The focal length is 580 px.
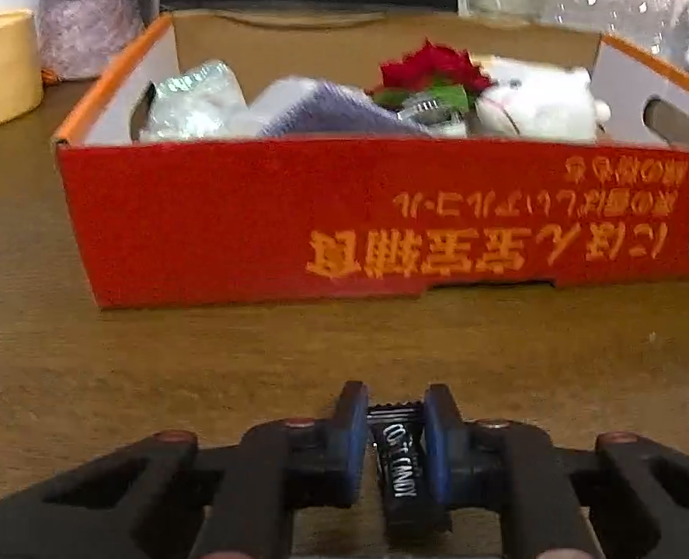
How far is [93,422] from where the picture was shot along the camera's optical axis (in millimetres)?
176

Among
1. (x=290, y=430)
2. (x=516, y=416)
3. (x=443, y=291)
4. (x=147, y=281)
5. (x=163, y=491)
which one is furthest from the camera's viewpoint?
(x=443, y=291)

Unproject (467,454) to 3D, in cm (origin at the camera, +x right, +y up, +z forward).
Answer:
(2.2, -3.2, 10.0)

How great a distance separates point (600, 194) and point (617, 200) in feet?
0.035

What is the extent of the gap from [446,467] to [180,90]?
0.748 feet

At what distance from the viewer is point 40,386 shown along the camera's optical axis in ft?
0.610

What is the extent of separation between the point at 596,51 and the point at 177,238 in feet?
1.191

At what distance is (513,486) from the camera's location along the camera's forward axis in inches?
3.12

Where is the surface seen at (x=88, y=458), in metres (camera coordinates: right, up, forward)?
(-0.082, -0.057, 0.165)

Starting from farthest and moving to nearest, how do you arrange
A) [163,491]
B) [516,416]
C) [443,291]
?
[443,291] → [516,416] → [163,491]

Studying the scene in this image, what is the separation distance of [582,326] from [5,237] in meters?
0.277

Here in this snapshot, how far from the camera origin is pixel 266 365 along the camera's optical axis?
7.92 inches

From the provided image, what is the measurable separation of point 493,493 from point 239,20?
0.357 m

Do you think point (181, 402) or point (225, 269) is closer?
point (181, 402)

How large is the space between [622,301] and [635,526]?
0.604 feet

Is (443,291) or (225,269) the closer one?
(225,269)

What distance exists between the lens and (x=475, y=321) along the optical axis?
222 millimetres

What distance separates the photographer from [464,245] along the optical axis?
0.218 meters

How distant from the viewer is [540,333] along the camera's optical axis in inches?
8.57

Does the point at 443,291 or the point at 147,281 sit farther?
the point at 443,291

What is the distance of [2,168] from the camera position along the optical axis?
327 mm

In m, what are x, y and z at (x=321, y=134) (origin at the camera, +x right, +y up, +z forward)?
(-0.008, 0.048, 0.190)

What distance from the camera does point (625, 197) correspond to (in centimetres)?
21.1
